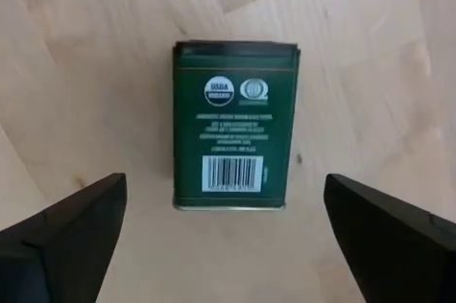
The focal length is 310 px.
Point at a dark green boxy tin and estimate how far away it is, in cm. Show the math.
Position in the image: (234, 76)
Opposite edges: (236, 41), (236, 208)
Span in pixels = 208 - 41 = 167 px
Physical span ~ 7.9 cm
Distance from the camera = focal length * physical span / span in pixels = 310 * 7.9 / 167 = 14.7 cm
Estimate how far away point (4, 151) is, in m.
0.180
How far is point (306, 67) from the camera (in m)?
0.166
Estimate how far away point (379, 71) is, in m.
0.166
